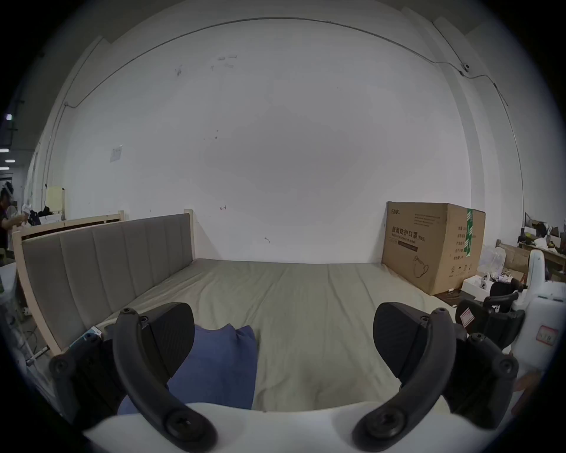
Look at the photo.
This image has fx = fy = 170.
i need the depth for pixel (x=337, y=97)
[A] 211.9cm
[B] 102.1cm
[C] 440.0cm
B
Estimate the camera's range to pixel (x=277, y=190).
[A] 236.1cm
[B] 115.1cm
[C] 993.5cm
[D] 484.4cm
B
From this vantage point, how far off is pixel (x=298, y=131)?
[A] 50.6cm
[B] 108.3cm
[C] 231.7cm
B
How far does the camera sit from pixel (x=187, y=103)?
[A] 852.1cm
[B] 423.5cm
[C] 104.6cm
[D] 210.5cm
C
